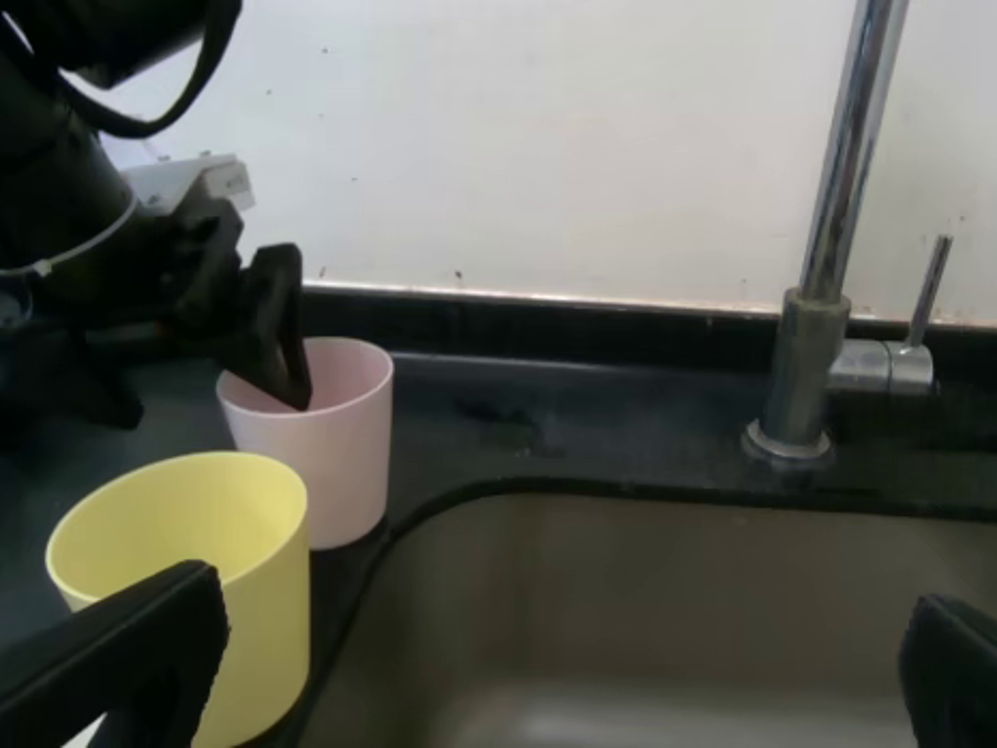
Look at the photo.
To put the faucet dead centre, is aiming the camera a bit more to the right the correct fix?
yes
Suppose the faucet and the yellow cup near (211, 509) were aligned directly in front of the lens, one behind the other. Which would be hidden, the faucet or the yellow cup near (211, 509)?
the faucet
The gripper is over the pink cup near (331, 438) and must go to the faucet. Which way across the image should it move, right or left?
right
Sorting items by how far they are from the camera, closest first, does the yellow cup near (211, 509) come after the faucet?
no
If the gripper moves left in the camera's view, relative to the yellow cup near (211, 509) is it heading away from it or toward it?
toward it
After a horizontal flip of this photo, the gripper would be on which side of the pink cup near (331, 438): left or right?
left
